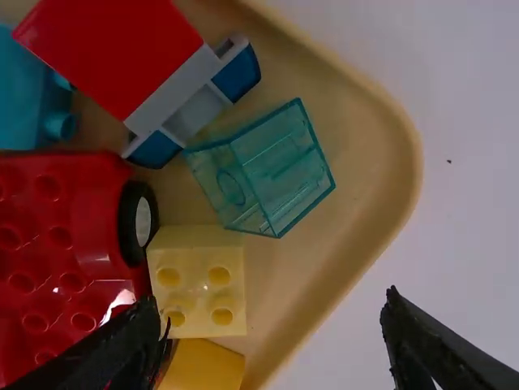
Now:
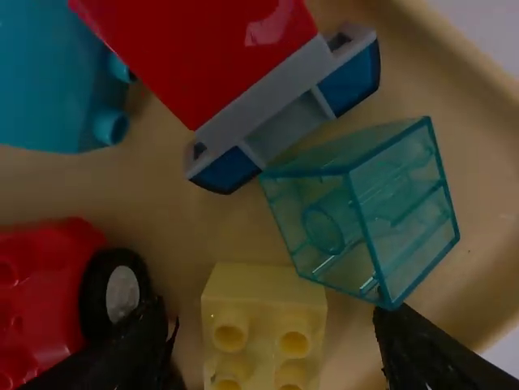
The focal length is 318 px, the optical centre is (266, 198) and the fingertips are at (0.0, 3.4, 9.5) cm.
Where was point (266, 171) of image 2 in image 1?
[186, 149]
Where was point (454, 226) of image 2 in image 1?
[329, 177]
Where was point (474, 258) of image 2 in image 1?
[359, 204]
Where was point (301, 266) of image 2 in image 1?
[224, 219]
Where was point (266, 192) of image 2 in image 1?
[190, 164]
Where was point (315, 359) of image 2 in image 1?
[238, 286]
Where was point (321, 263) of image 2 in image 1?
[240, 215]
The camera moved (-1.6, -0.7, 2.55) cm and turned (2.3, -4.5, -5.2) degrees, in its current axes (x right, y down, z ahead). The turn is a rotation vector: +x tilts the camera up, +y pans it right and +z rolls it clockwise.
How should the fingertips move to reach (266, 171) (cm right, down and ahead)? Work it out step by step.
In image 1: (186, 149)
Lens distortion: small
Corrected for the turn = (186, 149) rotated by (-2.3, 4.5, 5.2) degrees = (217, 157)
Shift in x = 217 − 266 = -49 px
Pixels from centre = 217 − 266 = -49 px
Depth = (focal length × move right − pixels from centre × move ahead) / shift = (318 × (-1.6) − (-49) × 2.55) / (-49) = (-508.8 − (-124.95)) / (-49) = -383.85 / (-49) = 7.8 cm
Right of the camera = (x − centre x) × depth / focal length = (266 − 266) × 7.8 / 318 = 0.0 cm
Down from the camera = (y − centre y) × depth / focal length = (171 − 198) × 7.8 / 318 = -0.7 cm
From the fingertips = (right, down, depth) − fingertips = (0.0, -0.7, 7.8) − (0.0, 3.4, 9.5) = (0.0, -4.1, -1.7) cm
Would closing now pinch that exact spot? no
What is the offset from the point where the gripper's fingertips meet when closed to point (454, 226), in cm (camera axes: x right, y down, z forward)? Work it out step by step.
In image 1: (329, 177)
Lens distortion: small
Corrected for the turn = (329, 177) rotated by (-2.3, 4.5, 5.2) degrees = (356, 197)
Shift in x = 356 − 454 = -98 px
Pixels from centre = 356 − 266 = 90 px
Depth = (focal length × move right − pixels from centre × move ahead) / shift = (318 × (-1.6) − 90 × 2.55) / (-98) = (-508.8 − 229.5) / (-98) = -738.3 / (-98) = 7.5 cm
Right of the camera = (x − centre x) × depth / focal length = (454 − 266) × 7.5 / 318 = 4.4 cm
Down from the camera = (y − centre y) × depth / focal length = (226 − 198) × 7.5 / 318 = 0.7 cm
From the fingertips = (right, down, depth) − fingertips = (4.4, 0.7, 7.5) − (0.0, 3.4, 9.5) = (4.4, -2.7, -2.0) cm
Would closing now pinch that exact spot? no
